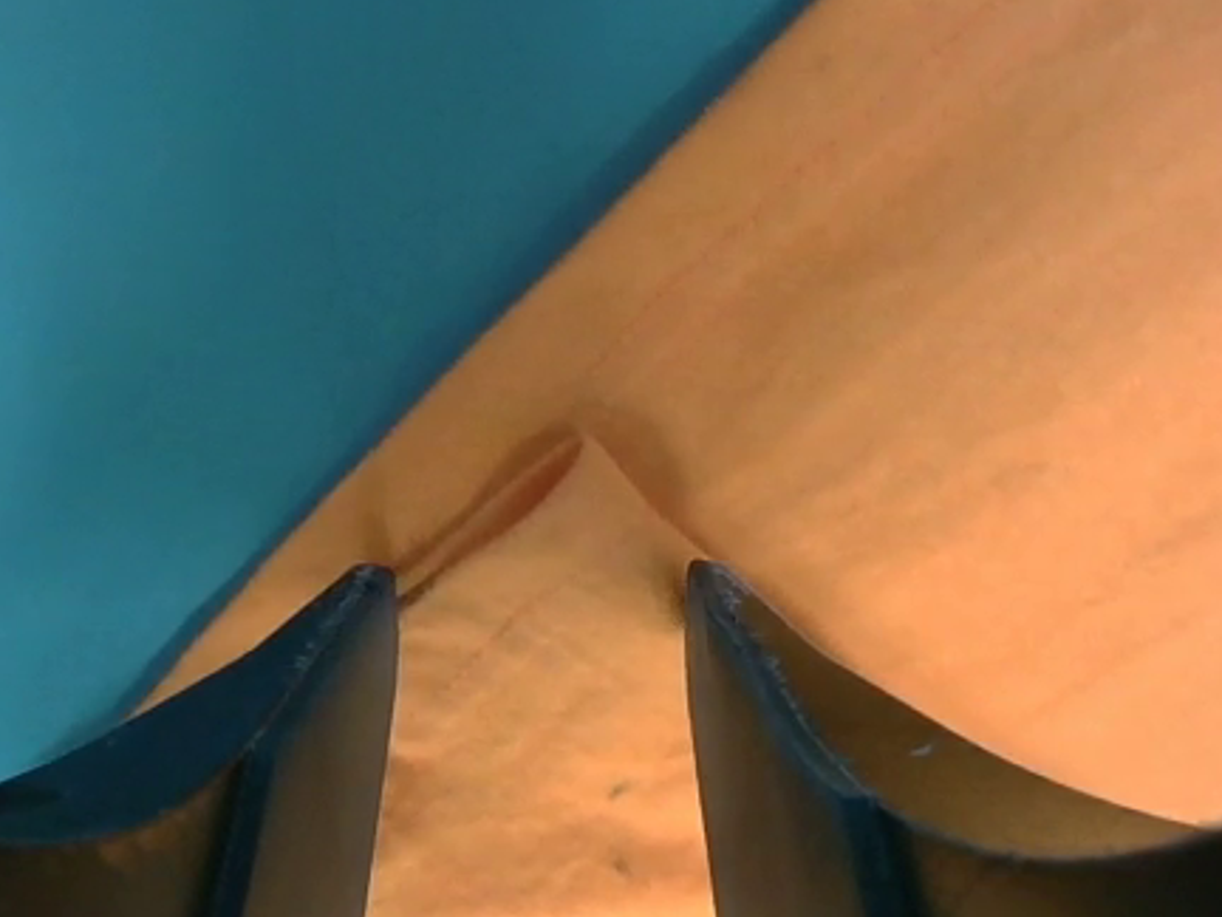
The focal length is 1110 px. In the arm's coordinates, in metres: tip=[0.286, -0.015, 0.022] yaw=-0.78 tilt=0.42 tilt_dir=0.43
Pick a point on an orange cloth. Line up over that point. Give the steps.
Orange cloth: at (1002, 332)
Where the gripper would land: (532, 576)
Offset right in the image ≈ 0.065 m
Offset up in the image ≈ 0.031 m
Image right, in the arm's axes = (cos(yaw), sin(yaw)) = (cos(-0.78), sin(-0.78)) = (0.711, -0.703)
Image up, in the arm's axes = (-sin(yaw), cos(yaw)) = (0.703, 0.711)
Move = offset right · image right + offset up · image up = 0.065 · (0.711, -0.703) + 0.031 · (0.703, 0.711) = (0.068, -0.024) m
Goal = tip + move = (0.286, -0.015) + (0.068, -0.024) = (0.354, -0.039) m
Distance to move = √(0.068² + (-0.024)²) = 0.072 m
Lined up already (within 0.02 m)? 0.072 ≥ 0.02, so no
